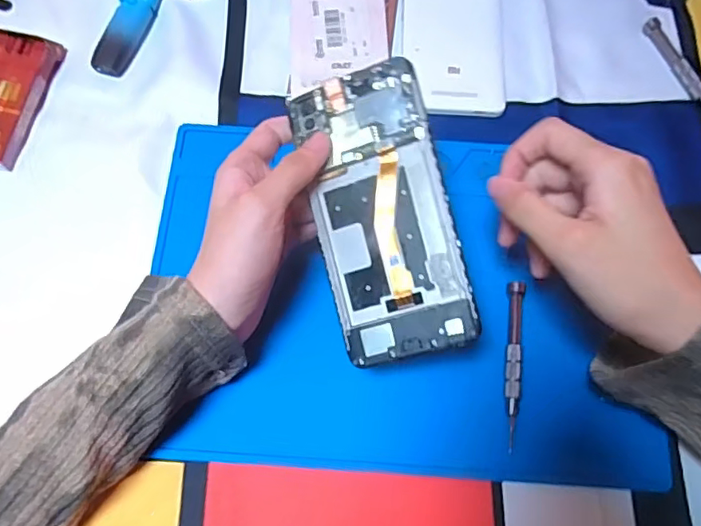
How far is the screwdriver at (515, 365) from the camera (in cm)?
33.1
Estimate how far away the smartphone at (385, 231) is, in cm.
28.4
